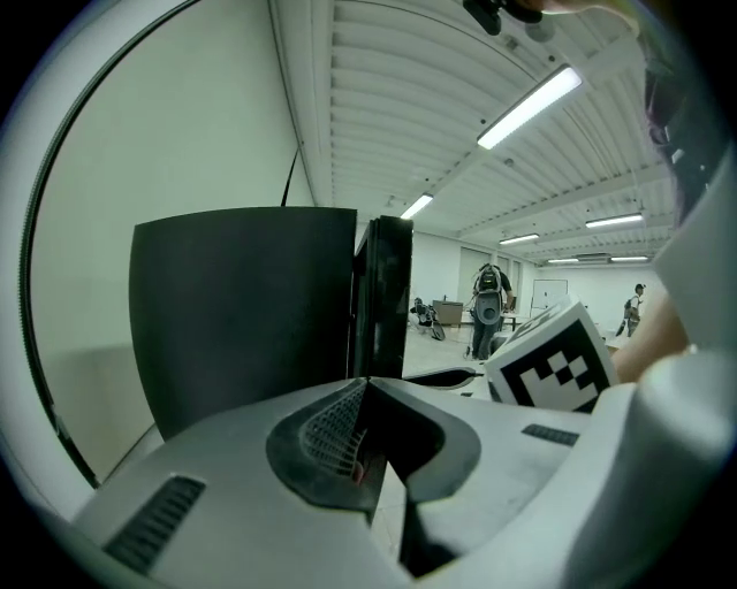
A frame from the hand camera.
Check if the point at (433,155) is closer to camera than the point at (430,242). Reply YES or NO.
YES
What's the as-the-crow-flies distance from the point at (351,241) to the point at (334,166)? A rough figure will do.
3.3m
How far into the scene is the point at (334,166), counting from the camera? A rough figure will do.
2.6m
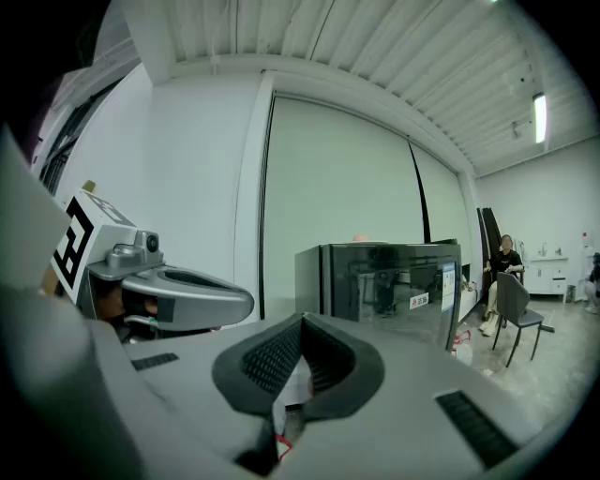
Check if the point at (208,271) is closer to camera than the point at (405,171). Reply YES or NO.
YES
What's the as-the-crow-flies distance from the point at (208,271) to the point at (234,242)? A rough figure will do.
0.2m
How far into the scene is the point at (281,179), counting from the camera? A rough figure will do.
0.9m
